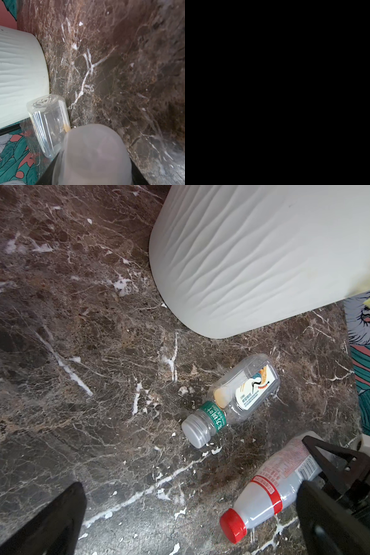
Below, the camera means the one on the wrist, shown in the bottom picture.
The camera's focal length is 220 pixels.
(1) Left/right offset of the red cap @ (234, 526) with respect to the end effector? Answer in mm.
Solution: right 54 millimeters
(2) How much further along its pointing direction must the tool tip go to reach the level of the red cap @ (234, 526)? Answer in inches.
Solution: 3.4 inches
